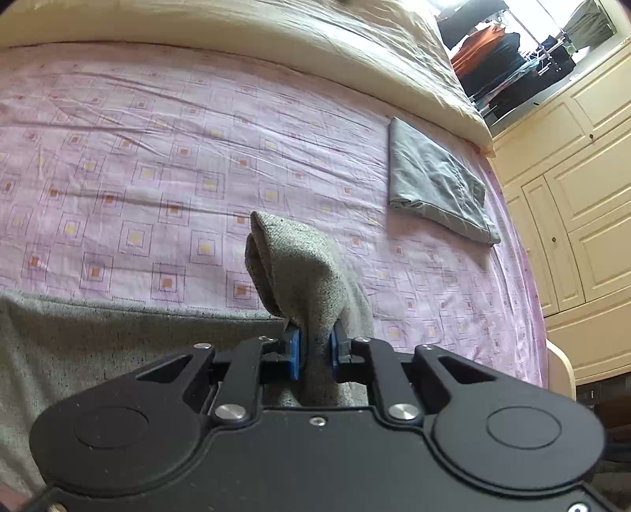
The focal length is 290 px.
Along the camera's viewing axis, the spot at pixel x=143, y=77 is 14in out.
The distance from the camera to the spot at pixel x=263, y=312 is 12in.
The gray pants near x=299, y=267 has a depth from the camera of 5in.
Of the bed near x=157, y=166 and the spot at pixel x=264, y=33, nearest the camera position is the bed near x=157, y=166.
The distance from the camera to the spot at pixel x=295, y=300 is 5in.
